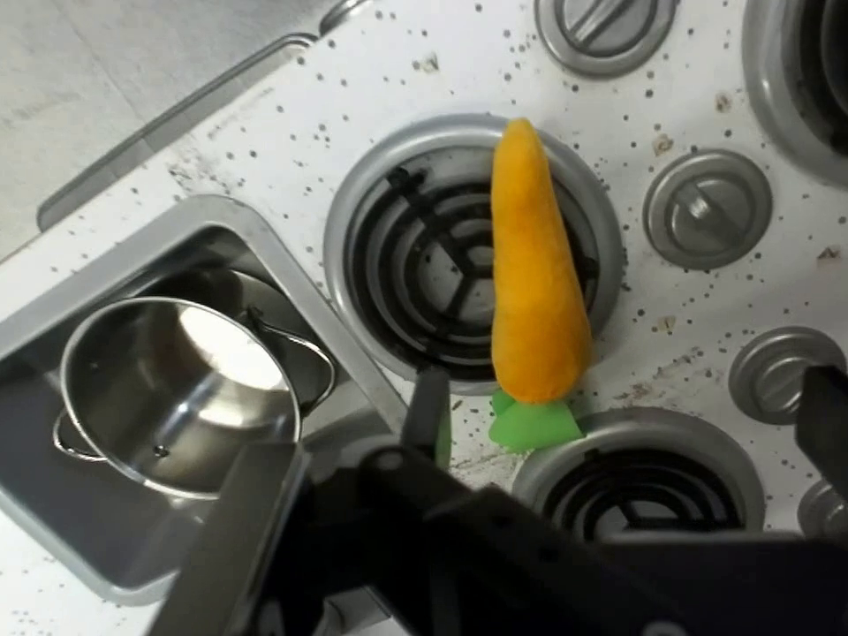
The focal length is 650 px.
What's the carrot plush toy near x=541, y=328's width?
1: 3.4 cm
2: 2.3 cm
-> 1
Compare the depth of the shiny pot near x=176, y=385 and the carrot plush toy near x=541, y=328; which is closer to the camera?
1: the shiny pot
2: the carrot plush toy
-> 2
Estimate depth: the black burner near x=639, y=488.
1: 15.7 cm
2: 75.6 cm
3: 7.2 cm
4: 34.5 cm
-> 4
